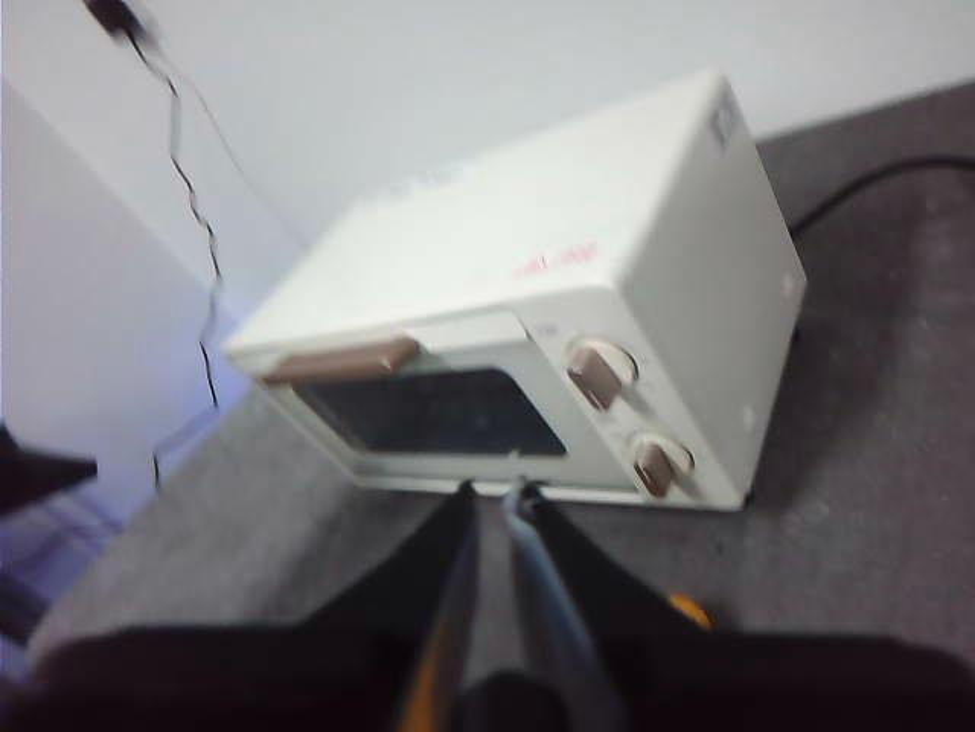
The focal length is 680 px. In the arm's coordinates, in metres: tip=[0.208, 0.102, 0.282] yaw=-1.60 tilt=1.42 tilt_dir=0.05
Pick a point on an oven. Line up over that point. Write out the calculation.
Oven: at (533, 305)
Going straight down, the gripper lands: below the picture
Error right in the picture ~ -0.014 m
Error up in the picture ~ 0.216 m
Picture right, in the arm's axes = (cos(yaw), sin(yaw)) = (cos(-1.60), sin(-1.60)) = (-0.029, -1.000)
Picture up, in the arm's axes = (-sin(yaw), cos(yaw)) = (1.000, -0.029)
Move = error right * picture right + error up * picture up = -0.014 * (-0.029, -1.000) + 0.216 * (1.000, -0.029) = (0.216, 0.008) m
New position = tip + move = (0.208, 0.102) + (0.216, 0.008) = (0.424, 0.110) m
Length of the move = sqrt(0.216**2 + 0.008**2) = 0.216 m
Lined up already (within 0.02 m)? 0.216 >= 0.02, so no
